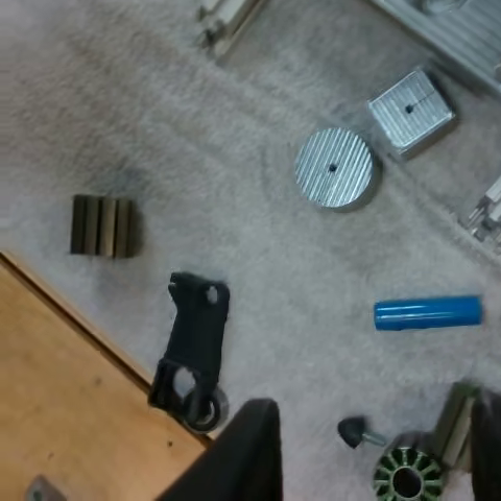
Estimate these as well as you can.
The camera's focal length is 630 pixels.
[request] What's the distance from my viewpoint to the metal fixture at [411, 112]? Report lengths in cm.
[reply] 37.9 centimetres.
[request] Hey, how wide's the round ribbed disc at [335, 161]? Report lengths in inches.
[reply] 1.9 inches.
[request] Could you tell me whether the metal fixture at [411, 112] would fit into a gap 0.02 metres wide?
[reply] Nope.
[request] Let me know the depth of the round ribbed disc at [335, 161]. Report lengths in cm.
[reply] 39.0 centimetres.
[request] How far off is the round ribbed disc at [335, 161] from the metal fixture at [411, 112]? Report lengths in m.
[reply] 0.054 metres.
